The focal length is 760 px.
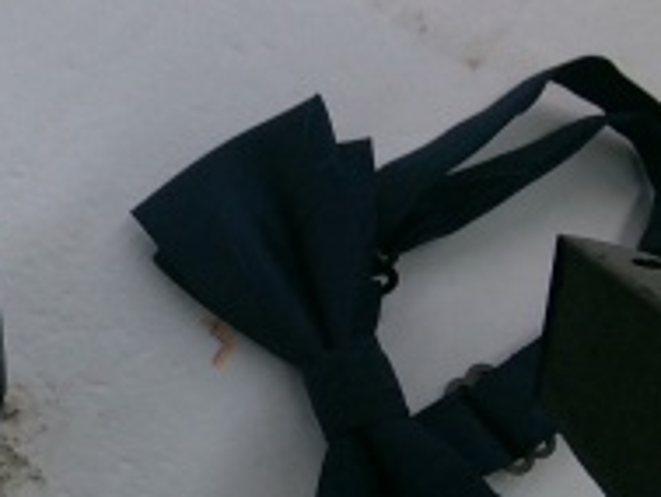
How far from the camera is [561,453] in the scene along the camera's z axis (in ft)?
0.554

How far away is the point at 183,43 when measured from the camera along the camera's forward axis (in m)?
0.186

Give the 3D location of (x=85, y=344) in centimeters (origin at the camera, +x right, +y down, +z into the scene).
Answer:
(-5.4, 2.1, 16.2)

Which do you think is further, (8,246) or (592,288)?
(8,246)

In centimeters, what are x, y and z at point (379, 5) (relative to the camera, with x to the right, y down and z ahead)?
(1.1, -6.1, 19.5)

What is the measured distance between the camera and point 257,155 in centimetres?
16.6

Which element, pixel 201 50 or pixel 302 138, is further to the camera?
pixel 201 50

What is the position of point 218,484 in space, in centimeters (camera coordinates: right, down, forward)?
(-2.4, 4.9, 15.8)

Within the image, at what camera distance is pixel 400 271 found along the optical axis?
17.6 cm

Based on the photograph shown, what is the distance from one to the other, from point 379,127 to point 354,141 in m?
0.019

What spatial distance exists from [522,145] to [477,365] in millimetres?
54

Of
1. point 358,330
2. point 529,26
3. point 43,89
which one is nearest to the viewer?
point 358,330

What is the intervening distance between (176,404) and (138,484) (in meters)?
0.018

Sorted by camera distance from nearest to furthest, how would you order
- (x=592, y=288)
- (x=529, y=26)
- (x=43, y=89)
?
1. (x=592, y=288)
2. (x=43, y=89)
3. (x=529, y=26)

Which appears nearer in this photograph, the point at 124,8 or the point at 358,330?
the point at 358,330

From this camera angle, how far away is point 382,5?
19.5 centimetres

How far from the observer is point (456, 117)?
188 mm

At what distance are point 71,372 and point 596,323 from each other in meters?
0.109

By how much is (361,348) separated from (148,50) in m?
0.091

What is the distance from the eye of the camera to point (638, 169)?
19.0cm

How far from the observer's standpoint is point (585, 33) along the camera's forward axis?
199mm

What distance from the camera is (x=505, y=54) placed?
195 mm
